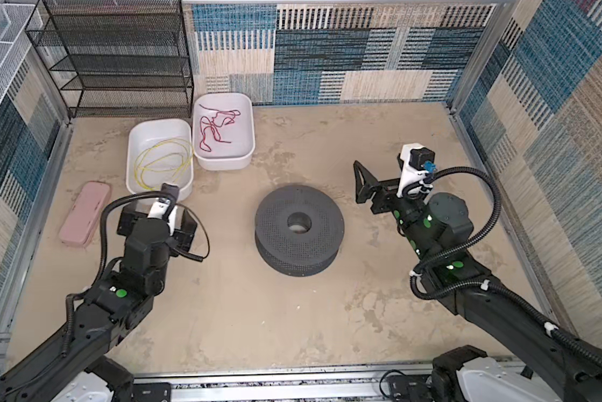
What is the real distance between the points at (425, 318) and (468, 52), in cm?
74.0
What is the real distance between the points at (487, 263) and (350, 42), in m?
0.641
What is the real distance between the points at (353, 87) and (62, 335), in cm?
101.0
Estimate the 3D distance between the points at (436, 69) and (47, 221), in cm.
114.5
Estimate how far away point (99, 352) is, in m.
0.549
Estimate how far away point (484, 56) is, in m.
1.131
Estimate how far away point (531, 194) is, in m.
0.965
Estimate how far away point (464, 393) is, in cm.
63.7
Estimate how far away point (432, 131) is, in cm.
118.8
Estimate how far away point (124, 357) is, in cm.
80.4
